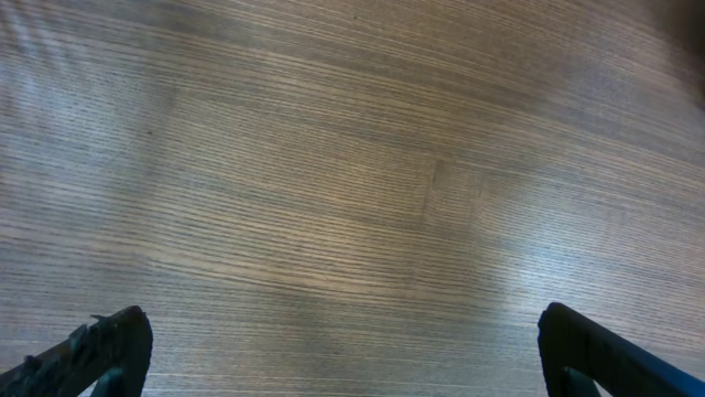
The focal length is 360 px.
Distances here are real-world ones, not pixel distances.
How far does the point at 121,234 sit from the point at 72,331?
0.057 meters

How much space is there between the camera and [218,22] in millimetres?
207

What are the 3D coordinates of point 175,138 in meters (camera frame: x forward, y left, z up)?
(0.201, 0.101, 0.035)

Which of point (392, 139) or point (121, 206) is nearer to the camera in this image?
point (121, 206)

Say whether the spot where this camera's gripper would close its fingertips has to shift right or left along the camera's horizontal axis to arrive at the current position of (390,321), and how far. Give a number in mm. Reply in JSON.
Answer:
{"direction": "right", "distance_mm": 25}

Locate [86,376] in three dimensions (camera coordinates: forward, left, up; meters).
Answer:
(0.066, 0.050, -0.033)

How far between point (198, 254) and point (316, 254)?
2.68 inches

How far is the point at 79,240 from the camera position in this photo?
190mm

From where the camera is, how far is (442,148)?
242 mm

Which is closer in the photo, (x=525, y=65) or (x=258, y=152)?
(x=258, y=152)

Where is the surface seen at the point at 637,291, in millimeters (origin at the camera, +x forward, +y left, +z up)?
(284, -228, -74)

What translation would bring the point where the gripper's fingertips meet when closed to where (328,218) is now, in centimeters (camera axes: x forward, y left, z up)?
(12.8, 1.5, 2.2)

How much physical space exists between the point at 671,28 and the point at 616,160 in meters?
0.126

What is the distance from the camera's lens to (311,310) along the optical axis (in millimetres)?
220

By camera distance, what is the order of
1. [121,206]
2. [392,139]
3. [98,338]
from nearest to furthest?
[98,338] < [121,206] < [392,139]

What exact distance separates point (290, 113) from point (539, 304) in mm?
222

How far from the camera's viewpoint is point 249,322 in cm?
21.1

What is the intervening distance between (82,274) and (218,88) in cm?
12.5

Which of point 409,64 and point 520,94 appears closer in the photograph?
point 409,64

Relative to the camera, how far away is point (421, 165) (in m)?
0.239

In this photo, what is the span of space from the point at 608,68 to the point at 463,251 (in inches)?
7.48

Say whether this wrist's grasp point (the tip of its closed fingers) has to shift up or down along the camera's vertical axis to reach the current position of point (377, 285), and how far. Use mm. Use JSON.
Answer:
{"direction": "down", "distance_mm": 21}

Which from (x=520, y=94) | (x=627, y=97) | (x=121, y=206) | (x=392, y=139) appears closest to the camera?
(x=121, y=206)

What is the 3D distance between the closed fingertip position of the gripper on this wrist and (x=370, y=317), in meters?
0.142

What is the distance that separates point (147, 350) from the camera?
0.089 metres

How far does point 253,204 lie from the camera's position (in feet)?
0.695

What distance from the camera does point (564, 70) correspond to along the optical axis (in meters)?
0.268
